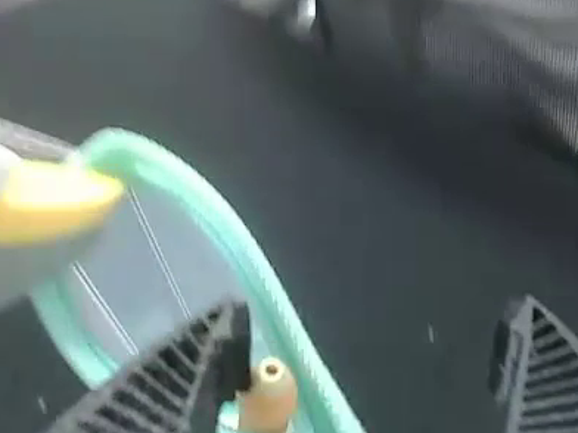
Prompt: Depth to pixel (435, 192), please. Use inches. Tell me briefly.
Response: Around 18.4 in.

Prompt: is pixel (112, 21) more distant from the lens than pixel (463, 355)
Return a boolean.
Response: True

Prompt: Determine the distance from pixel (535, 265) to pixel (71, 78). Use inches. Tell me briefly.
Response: About 15.1 in apart.

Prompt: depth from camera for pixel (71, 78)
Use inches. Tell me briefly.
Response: That's 21.7 in.

